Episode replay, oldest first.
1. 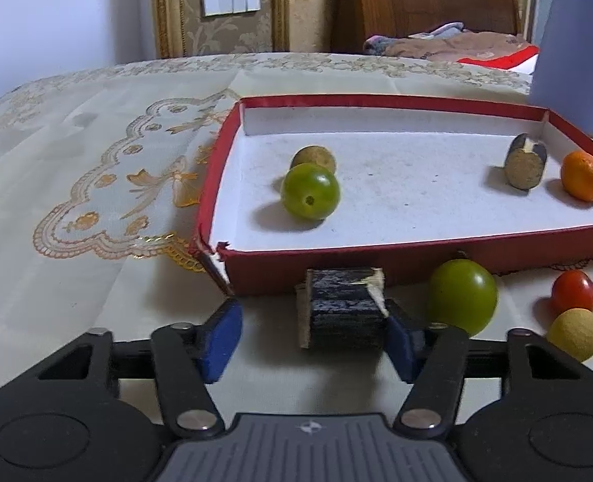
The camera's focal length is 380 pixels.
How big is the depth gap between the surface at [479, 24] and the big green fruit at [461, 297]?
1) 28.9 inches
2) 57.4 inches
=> 2
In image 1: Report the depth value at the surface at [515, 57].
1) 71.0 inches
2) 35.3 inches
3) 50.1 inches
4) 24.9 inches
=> 3
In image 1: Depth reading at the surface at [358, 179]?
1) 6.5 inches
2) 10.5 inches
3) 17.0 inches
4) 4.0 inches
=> 2
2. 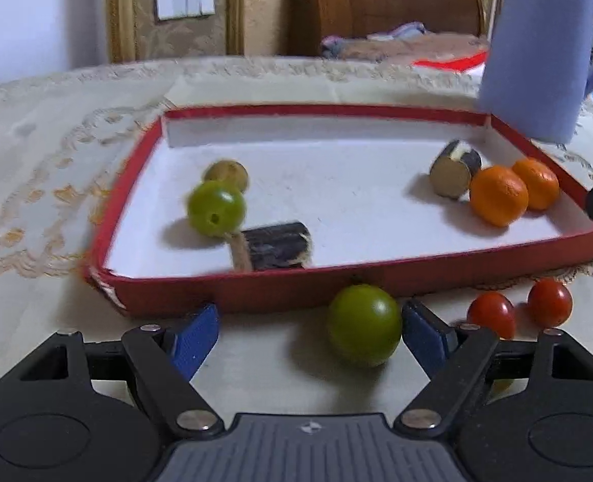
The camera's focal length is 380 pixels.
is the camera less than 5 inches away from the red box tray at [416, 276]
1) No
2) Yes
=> 1
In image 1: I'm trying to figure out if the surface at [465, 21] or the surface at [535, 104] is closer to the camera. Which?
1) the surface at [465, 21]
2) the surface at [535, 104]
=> 2
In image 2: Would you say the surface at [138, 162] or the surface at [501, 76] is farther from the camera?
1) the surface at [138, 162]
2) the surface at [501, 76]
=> 2
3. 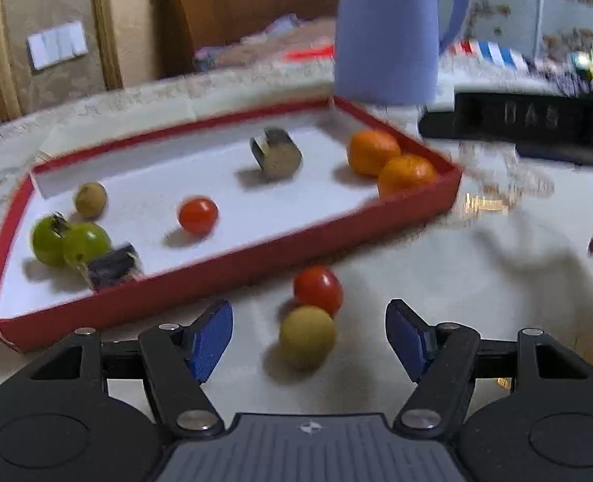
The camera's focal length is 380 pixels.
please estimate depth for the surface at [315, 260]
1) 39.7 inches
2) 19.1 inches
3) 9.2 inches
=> 3
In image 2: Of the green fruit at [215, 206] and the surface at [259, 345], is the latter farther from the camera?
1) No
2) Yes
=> 1
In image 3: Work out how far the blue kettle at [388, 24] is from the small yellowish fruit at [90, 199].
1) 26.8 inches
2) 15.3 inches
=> 2
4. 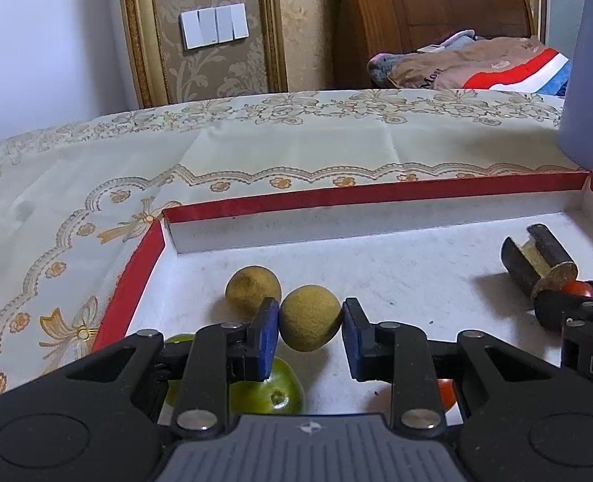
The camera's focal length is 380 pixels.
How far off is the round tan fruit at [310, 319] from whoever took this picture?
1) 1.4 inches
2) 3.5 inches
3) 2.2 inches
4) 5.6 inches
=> 4
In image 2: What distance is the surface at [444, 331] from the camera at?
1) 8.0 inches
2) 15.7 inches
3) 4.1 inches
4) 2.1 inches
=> 3
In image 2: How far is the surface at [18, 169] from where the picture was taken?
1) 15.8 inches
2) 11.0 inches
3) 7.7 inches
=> 2
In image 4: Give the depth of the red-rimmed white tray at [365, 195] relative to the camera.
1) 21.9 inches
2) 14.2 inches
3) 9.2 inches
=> 3
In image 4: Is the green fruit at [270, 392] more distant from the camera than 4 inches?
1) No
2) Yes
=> 2
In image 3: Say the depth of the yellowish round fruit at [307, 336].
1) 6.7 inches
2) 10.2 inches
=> 1
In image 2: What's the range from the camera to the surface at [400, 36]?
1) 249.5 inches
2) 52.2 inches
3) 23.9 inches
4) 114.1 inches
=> 2
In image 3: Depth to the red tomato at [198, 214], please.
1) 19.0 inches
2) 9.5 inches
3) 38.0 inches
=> 2
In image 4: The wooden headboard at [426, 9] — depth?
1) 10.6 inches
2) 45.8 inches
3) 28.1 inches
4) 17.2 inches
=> 2
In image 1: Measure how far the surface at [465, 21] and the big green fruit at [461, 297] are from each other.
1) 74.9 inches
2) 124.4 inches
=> 1
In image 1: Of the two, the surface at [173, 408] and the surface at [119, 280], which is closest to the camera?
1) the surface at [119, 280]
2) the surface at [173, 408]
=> 2
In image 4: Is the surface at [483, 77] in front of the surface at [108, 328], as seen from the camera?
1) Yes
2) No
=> 2
